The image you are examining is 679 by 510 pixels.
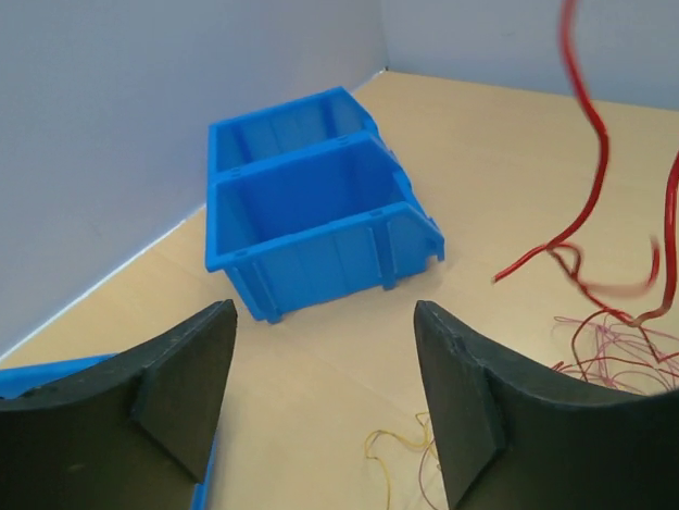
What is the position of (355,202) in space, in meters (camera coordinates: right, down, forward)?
(0.022, -0.069, 0.563)

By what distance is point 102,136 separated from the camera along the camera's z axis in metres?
0.536

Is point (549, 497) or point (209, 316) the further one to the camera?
point (209, 316)

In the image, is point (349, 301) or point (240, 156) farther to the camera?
point (240, 156)

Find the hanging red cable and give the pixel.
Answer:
[600,177]

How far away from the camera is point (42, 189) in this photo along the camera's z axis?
50.6 cm

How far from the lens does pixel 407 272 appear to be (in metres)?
0.483

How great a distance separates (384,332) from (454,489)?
0.349m

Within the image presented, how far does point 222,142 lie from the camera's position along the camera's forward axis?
0.601 metres

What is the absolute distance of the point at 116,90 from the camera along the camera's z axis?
0.530 meters

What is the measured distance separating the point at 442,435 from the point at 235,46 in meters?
0.655

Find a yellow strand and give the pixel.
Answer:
(403,439)

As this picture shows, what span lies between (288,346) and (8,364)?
36.2 centimetres

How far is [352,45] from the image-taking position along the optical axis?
0.816 meters

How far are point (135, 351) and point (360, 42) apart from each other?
2.814 feet

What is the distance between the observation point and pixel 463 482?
3.58 inches

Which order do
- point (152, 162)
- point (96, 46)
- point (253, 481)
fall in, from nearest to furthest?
point (253, 481), point (96, 46), point (152, 162)

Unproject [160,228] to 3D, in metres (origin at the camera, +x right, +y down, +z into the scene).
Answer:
(-0.271, -0.039, 0.642)

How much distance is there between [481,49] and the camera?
2.514ft
